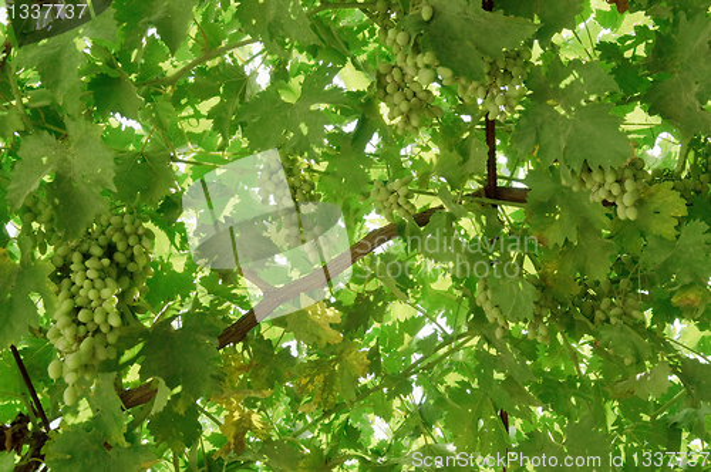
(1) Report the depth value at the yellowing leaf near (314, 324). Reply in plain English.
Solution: Estimated at 1144 mm.
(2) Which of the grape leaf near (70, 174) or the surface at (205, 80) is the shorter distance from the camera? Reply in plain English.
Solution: Pretty sure it's the grape leaf near (70, 174).
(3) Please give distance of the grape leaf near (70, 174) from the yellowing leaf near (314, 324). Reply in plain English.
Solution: roughly 402 mm
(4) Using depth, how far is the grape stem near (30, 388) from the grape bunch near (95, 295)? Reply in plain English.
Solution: Best guess: 213 mm.
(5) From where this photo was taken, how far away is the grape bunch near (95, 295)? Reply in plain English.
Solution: The grape bunch near (95, 295) sits about 933 mm away.
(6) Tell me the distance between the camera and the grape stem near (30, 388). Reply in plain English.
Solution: Maybe 1045 mm.
